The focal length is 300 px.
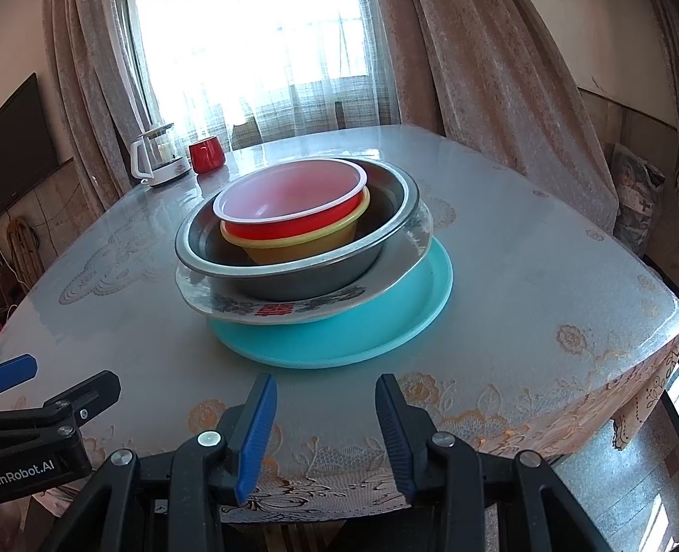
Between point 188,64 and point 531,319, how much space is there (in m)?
1.337

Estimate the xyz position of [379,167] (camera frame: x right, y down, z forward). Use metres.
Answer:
(0.032, -0.088, 0.231)

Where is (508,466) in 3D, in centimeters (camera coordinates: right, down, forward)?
(4.9, 5.3, 6.4)

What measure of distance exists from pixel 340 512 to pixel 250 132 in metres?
1.294

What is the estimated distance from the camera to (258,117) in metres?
1.088

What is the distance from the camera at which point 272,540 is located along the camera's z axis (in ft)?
1.800

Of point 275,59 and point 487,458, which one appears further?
point 275,59

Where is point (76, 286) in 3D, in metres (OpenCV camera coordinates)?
(-0.397, 0.005, 0.328)

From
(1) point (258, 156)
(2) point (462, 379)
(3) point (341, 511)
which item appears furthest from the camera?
(1) point (258, 156)

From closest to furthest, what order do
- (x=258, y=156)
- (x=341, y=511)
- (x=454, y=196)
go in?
(x=341, y=511), (x=454, y=196), (x=258, y=156)

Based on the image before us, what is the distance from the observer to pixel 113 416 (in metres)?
0.153

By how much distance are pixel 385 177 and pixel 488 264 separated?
116mm

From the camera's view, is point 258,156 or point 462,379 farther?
point 258,156

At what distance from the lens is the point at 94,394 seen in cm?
10.2

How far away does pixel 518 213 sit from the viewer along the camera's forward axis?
1.039 feet

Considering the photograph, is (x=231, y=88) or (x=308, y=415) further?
(x=231, y=88)

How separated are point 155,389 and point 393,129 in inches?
35.03

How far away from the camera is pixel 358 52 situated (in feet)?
3.176

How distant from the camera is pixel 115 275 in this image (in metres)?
0.323

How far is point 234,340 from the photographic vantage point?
0.611ft

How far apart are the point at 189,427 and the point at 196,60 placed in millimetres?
1291

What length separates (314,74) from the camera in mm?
999

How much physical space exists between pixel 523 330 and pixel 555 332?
0.090ft
